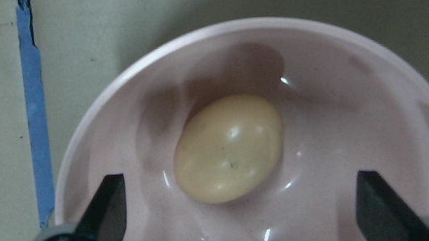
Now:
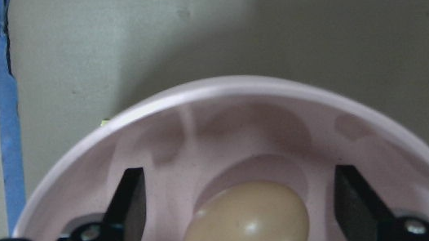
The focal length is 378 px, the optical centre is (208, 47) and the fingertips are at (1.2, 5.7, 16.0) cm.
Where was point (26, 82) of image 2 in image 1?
[48, 52]
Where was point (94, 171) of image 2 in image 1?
[111, 128]
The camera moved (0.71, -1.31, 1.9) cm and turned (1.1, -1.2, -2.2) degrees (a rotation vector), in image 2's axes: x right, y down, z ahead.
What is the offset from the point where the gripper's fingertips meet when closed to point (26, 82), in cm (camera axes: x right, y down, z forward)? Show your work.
Same point in image 1: (48, 52)
Lens distortion: small
With the camera's turn undone = (48, 52) rotated by (-1.1, 1.2, 2.2) degrees = (57, 53)
Disparity in x = 57 - 26 = 31 px
Pixels from centre = 57 - 208 = -151 px
Depth = (focal length * move right - pixels from centre * move ahead) / disparity = (378 * 0.71 - (-151) * 1.9) / 31 = (268.38 - (-286.9)) / 31 = 555.28 / 31 = 17.9 cm
Right of the camera = (x - centre x) * depth / focal length = (26 - 208) * 17.9 / 378 = -8.6 cm
Down from the camera = (y - centre y) * depth / focal length = (82 - 47) * 17.9 / 378 = 1.7 cm
From the fingertips = (right, down, depth) - fingertips = (-8.6, 1.7, 17.9) - (1.2, 5.7, 16.0) = (-9.8, -4.0, 1.9) cm
Between the fingers? no
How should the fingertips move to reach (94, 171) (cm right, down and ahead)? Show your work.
Same point in image 1: (111, 128)
Lens distortion: small
With the camera's turn undone = (111, 128) rotated by (-1.1, 1.2, 2.2) degrees = (116, 132)
Disparity in y = 132 - 171 = -39 px
Pixels from centre = 132 - 47 = 85 px
Depth = (focal length * move down - pixels from centre * move ahead) / disparity = (378 * (-1.31) - 85 * 1.9) / (-39) = (-495.18 - 161.5) / (-39) = -656.68 / (-39) = 16.8 cm
Right of the camera = (x - centre x) * depth / focal length = (94 - 208) * 16.8 / 378 = -5.1 cm
Down from the camera = (y - centre y) * depth / focal length = (171 - 47) * 16.8 / 378 = 5.5 cm
From the fingertips = (right, down, depth) - fingertips = (-5.1, 5.5, 16.8) - (1.2, 5.7, 16.0) = (-6.3, -0.2, 0.8) cm
Between the fingers? no
